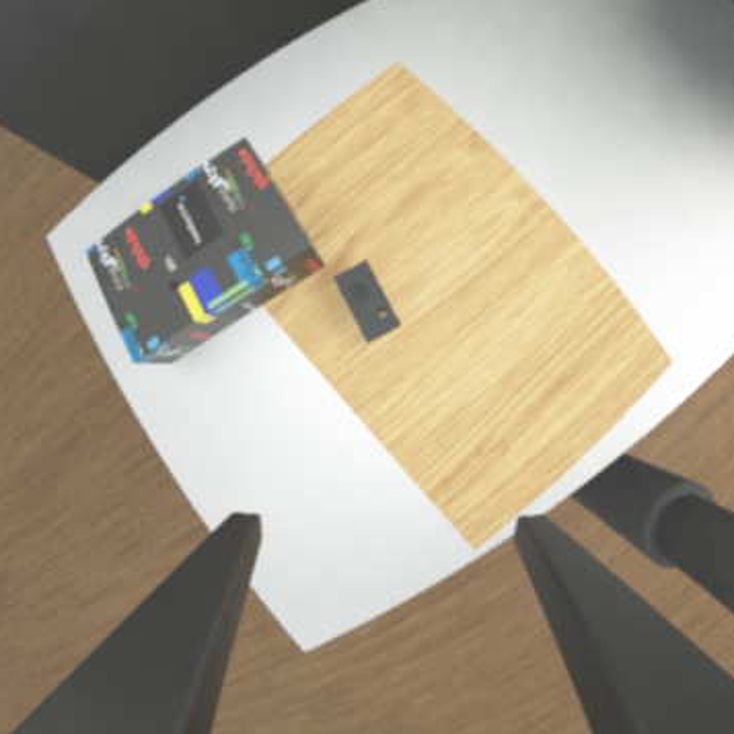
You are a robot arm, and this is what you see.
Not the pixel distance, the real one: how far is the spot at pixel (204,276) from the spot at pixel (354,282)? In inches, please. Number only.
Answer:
4.9
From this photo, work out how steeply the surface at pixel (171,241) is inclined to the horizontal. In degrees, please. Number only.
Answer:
0
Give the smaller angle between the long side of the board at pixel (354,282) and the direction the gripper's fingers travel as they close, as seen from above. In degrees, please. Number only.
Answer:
61
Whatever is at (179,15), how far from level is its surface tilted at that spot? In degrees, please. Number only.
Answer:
90
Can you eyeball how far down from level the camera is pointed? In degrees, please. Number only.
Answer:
86
